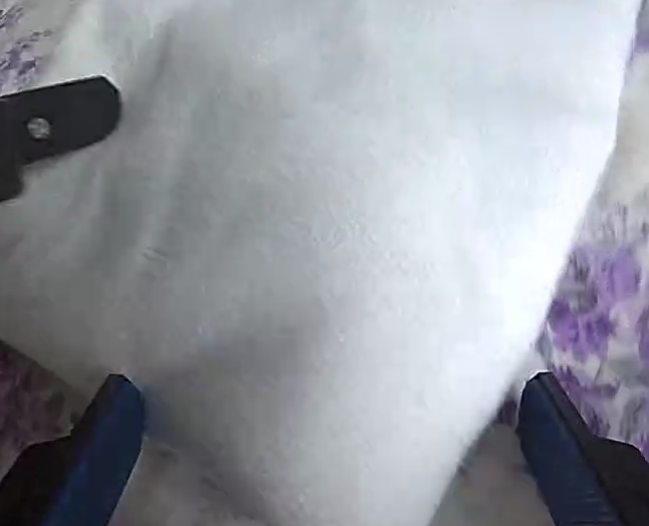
Comparing how far the garment near (329, 164) and point (171, 146) are from the camera, the nearer is the garment near (329, 164).
Comparing how far point (168, 42) and point (407, 477) are from the camera, the nearer is point (407, 477).
Measured point to point, the garment near (329, 164) and point (494, 378) are 5 cm apart.
Point (128, 288) sits 12 cm from the camera.
Looking through the camera, point (424, 149) is about 11 cm away.
The distance from the camera to point (289, 256) is 11 cm.
The distance between the lens and point (494, 378) is 10 cm.
